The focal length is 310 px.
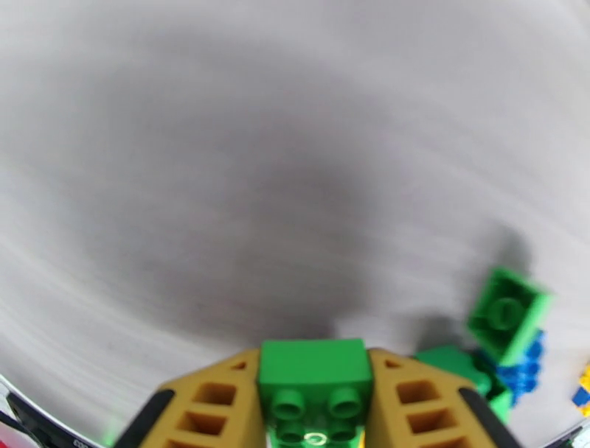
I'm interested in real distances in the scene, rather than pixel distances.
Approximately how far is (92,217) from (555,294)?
0.223 m

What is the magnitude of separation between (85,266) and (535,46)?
8.32 inches

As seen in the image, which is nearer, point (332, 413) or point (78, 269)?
point (332, 413)

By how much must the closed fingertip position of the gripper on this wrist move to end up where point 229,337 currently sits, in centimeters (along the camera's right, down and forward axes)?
(-3.1, -0.3, 1.3)

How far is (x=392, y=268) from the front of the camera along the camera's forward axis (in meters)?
0.105

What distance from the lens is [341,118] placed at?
91mm

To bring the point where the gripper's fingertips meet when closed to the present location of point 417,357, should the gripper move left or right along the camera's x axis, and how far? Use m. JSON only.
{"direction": "right", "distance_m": 0.043}

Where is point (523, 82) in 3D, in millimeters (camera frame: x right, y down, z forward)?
(90, -55, 95)

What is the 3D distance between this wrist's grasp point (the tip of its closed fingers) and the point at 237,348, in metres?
0.033

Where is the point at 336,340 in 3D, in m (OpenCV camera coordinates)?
(0.008, 0.037, 0.084)

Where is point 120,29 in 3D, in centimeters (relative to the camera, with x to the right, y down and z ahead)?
(-6.5, -6.3, 7.4)

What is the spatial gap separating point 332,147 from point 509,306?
0.295ft

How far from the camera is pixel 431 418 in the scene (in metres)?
0.056

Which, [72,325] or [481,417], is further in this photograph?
[72,325]

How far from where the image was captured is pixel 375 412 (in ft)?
0.200

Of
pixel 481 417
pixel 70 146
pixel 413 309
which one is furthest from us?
pixel 413 309

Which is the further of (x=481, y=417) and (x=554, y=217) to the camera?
(x=554, y=217)

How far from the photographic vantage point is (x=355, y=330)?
10.9 cm

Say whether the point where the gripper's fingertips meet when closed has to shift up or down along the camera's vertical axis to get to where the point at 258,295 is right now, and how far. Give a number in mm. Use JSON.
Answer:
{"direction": "up", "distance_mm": 21}

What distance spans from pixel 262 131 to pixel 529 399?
257 millimetres

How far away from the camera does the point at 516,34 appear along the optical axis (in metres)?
0.089

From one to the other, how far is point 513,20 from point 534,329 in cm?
13.1

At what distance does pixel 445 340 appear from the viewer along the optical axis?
0.384ft

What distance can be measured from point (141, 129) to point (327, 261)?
7.4 cm

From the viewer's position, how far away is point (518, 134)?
9.9cm

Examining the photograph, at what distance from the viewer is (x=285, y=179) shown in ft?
0.306

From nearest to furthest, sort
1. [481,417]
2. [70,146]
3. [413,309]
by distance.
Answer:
[481,417] → [70,146] → [413,309]
